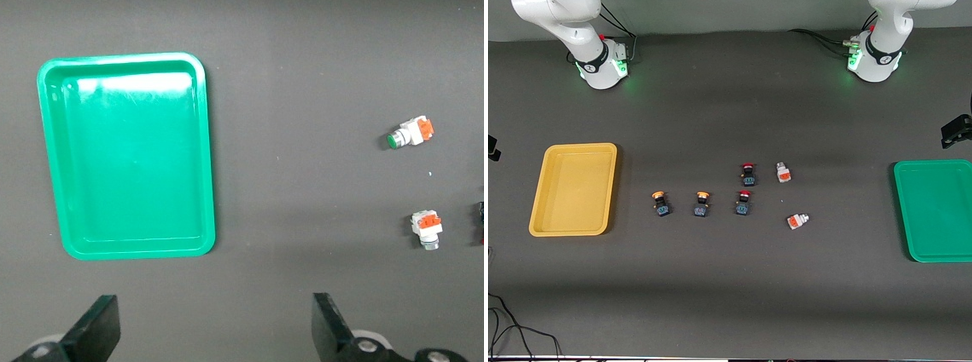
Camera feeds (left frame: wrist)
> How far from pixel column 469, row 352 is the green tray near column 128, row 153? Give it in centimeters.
73.5 cm.
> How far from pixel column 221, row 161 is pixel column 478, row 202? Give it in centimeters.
45.3 cm.
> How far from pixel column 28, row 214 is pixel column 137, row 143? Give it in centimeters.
23.9 cm.
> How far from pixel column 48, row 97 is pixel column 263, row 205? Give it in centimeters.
38.9 cm.
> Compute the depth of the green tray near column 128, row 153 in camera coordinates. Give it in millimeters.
559 mm.
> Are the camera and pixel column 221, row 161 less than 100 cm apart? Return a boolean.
True
